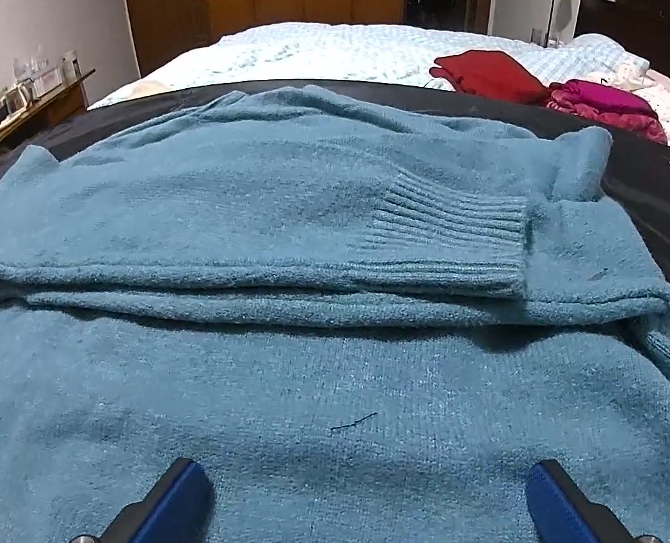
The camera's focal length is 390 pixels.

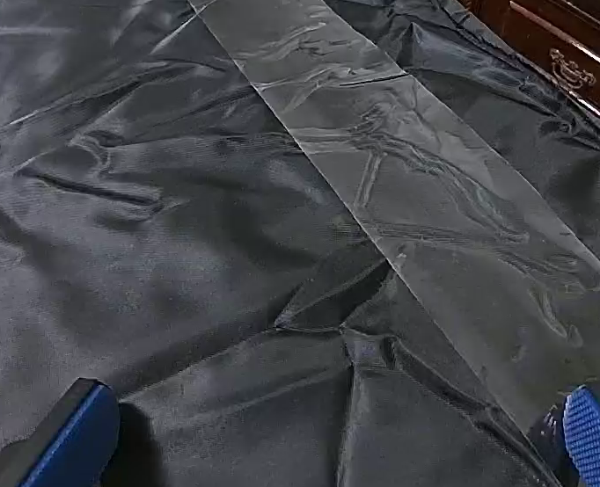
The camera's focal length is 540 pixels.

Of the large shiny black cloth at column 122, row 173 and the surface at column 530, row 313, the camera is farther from the large shiny black cloth at column 122, row 173.
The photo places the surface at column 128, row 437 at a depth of 113 mm.
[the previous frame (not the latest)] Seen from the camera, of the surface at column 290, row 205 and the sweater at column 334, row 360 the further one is the surface at column 290, row 205.
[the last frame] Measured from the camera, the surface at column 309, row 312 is 128 mm away.
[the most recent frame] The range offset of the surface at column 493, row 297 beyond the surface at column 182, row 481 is 20 mm.
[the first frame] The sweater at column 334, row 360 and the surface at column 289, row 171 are 101 mm apart.
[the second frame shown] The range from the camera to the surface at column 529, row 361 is 117 mm.
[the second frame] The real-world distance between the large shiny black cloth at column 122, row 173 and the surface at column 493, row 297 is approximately 111 mm.
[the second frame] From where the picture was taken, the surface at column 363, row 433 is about 111 mm away.
